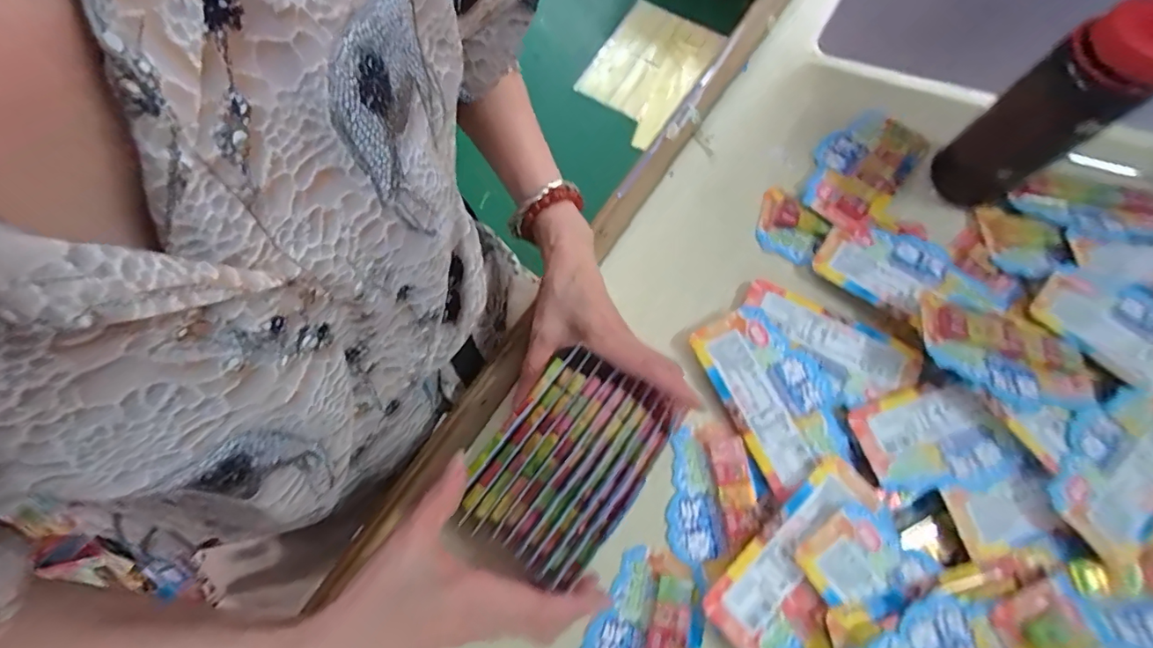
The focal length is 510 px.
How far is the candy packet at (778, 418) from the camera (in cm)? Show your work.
Edge pixels: (702, 326), (796, 490)
Physical size ≈ 14.6 cm
Size in the image = sqrt((796 - 702)^2 + (490 - 326)^2) = 189 px
Distance from the camera = focal length * physical size / size in the image = 510 * 14.6 / 189 = 39.4 cm
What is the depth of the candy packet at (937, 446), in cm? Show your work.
Edge pixels: (864, 454), (1012, 434)
Physical size ≈ 11.1 cm
Size in the image = sqrt((1012 - 864)^2 + (454 - 434)^2) = 149 px
Distance from the camera = focal length * physical size / size in the image = 510 * 11.1 / 149 = 38.0 cm
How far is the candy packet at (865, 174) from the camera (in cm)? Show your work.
Edge pixels: (813, 151), (930, 150)
Physical size ≈ 10.6 cm
Size in the image = sqrt((930 - 813)^2 + (151 - 150)^2) = 117 px
Distance from the camera = focal length * physical size / size in the image = 510 * 10.6 / 117 = 46.2 cm
